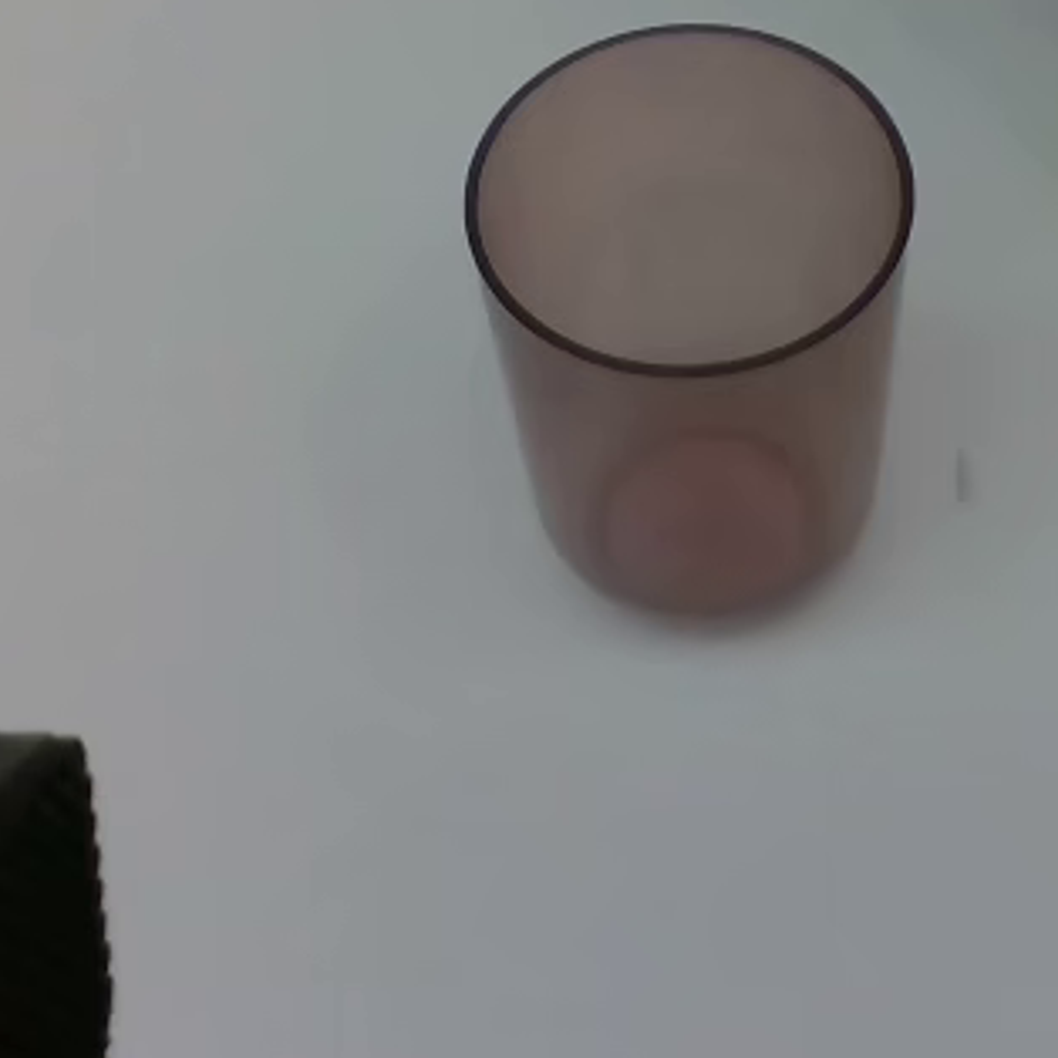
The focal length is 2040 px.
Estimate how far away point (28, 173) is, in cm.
44.6
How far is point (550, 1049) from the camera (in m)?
0.34
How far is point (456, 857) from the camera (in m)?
0.36
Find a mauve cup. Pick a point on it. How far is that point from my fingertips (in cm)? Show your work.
Where the fingertips would meet: pixel (752, 797), depth ~ 12.4 cm
Mauve cup: pixel (695, 193), depth ~ 36.3 cm
Forward = object depth - fingertip depth = 36.3 - 12.4 = 23.9 cm
Right of the fingertips ~ -0.3 cm
Down from the fingertips ~ -4.9 cm
Straight-line distance = sqrt(forward**2 + right**2 + down**2) = sqrt(23.9**2 + (-0.3)**2 + (-4.9)**2) = 24.4 cm
